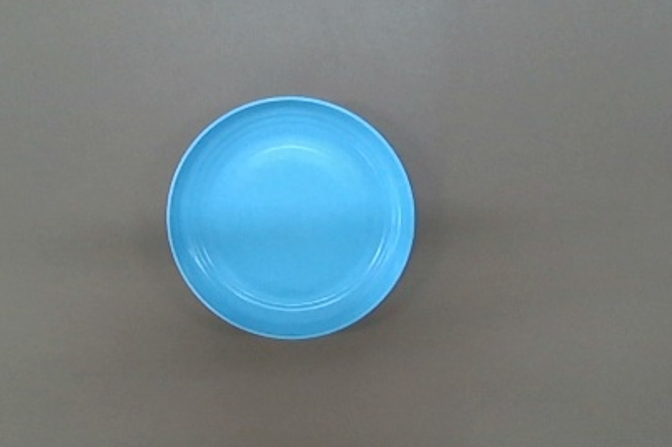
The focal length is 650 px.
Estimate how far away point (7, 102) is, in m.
0.518
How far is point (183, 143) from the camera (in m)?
0.522
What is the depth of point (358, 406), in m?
0.570
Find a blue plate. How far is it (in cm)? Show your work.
Position in the image: (290, 211)
Opposite edges: (167, 217), (413, 217)
Apparent span = 413 - 167 = 246 px
Actual span ≈ 19.5 cm
Distance from the camera = focal length × actual span / apparent span = 650 × 19.5 / 246 = 51.5 cm
